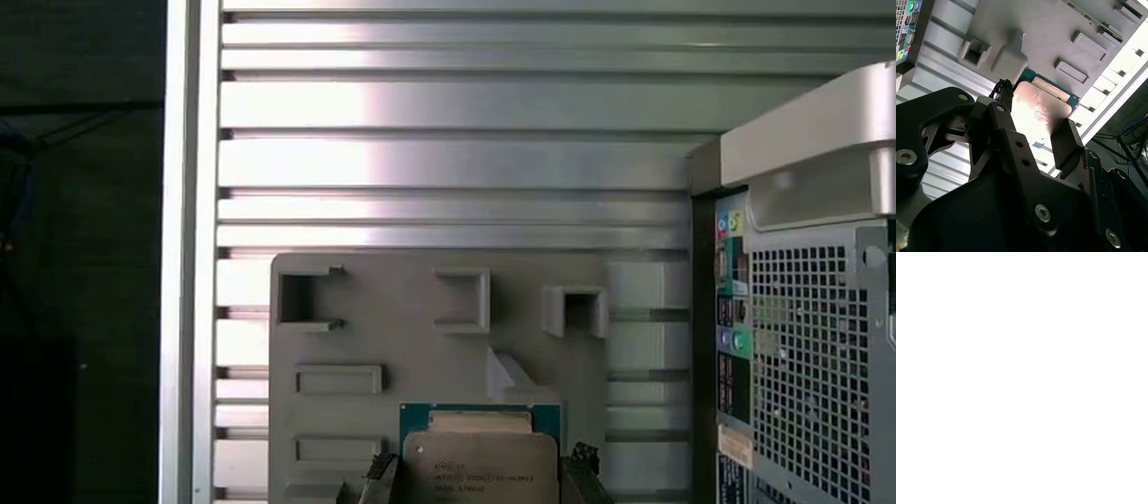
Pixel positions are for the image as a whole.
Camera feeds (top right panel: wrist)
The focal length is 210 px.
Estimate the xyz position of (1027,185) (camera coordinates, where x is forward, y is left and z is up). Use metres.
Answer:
(0.070, -0.002, -0.020)

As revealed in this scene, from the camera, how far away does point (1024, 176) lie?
0.241 ft

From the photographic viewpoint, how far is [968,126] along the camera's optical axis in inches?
4.17

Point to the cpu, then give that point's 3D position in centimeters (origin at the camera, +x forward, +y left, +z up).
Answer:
[1039, 117], at (14.9, -1.2, 0.6)

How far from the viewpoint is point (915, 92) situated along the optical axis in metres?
0.370

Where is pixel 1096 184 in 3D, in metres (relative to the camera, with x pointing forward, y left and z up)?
(0.090, -0.032, -0.025)

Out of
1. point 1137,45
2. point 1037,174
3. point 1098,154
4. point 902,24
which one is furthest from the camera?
point 1098,154

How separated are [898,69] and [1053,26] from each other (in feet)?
0.772

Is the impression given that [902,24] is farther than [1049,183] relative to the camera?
Yes

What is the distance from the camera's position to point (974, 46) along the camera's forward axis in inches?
12.25

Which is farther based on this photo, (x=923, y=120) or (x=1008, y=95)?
(x=1008, y=95)

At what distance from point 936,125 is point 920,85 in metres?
0.315

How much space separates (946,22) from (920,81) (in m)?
0.114

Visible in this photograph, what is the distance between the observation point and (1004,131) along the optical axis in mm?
92

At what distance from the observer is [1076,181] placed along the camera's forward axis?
10.6 cm

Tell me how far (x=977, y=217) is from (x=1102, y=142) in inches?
54.44

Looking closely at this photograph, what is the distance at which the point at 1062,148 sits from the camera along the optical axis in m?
0.141

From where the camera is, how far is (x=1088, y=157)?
0.113 m
